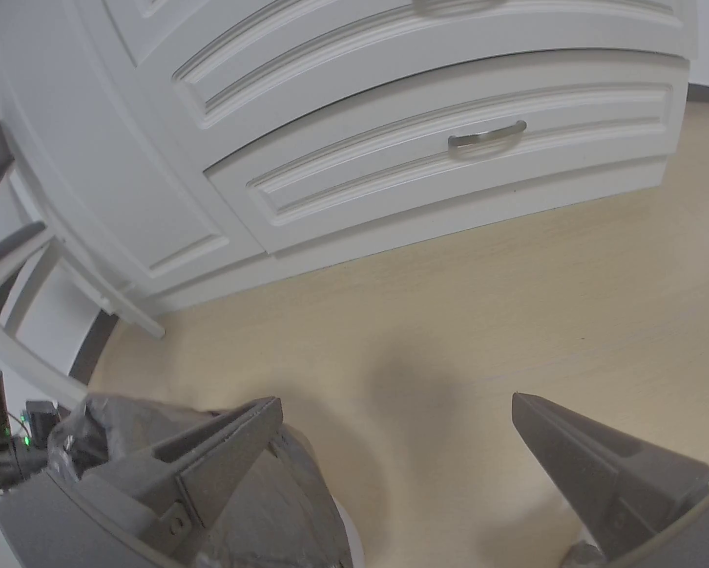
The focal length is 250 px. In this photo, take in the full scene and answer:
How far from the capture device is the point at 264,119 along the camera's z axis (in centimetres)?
27.7

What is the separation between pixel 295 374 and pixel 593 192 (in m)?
0.59

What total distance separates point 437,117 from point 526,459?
39.9 centimetres

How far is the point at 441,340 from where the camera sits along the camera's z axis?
1.018 feet

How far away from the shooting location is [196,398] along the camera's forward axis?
425mm

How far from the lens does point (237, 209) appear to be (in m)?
0.39

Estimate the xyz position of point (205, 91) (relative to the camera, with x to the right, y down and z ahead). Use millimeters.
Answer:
(-196, -235, 247)

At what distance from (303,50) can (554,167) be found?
0.38 meters

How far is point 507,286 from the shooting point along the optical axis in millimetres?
313

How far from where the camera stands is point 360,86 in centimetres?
24.2

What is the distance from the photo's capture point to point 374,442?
0.27m

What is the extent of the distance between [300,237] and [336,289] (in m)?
0.11

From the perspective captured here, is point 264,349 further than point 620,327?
Yes

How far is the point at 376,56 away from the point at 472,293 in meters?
0.32

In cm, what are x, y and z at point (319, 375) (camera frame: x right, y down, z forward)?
(-5.3, 13.0, 35.6)

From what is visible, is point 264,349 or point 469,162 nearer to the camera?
point 469,162

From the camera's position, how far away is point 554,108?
8.83 inches

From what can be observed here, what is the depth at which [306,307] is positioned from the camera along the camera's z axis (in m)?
0.46

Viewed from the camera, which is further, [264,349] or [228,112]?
[264,349]

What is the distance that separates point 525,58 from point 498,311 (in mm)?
322

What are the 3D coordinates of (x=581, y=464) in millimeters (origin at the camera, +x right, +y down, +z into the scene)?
(59, 50, 42)

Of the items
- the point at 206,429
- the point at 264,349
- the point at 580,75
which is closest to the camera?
the point at 206,429

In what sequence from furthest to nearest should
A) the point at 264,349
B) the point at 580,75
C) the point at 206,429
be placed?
the point at 264,349 > the point at 580,75 > the point at 206,429
